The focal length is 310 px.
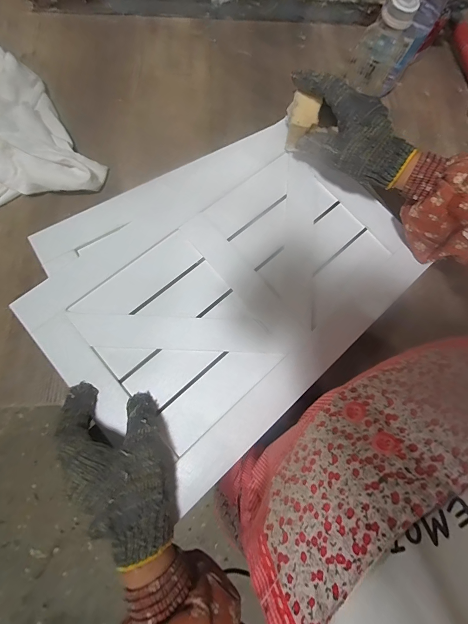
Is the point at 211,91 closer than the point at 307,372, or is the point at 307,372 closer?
the point at 307,372

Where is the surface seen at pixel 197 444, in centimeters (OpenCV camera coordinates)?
(-3.7, 12.9, 32.6)

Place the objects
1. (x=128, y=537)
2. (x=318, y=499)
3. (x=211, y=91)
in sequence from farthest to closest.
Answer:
(x=211, y=91), (x=128, y=537), (x=318, y=499)

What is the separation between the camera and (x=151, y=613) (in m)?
0.25

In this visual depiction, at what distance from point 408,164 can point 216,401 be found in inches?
12.58

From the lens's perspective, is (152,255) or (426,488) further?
(152,255)

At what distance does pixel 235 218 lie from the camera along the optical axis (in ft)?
1.25

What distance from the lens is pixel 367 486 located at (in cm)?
19.8

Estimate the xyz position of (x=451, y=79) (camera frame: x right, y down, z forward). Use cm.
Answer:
(37.5, -40.3, 50.9)

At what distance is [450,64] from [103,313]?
27.45 inches

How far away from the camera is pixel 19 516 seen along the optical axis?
111.7cm

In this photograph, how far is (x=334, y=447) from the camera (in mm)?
226

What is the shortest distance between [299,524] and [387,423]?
8.9 centimetres

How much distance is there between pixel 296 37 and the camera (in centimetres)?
48.8

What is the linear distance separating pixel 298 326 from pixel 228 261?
4.34 inches

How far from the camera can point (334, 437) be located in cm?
23.2

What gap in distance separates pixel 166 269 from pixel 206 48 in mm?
385

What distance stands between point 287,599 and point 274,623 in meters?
0.01

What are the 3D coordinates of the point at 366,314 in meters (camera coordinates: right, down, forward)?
(0.155, 0.000, 0.368)

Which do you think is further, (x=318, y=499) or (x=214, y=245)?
(x=214, y=245)

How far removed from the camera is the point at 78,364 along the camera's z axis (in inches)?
12.83

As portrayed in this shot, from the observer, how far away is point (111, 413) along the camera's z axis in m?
0.32

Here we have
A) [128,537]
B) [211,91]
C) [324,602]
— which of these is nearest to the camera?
[324,602]
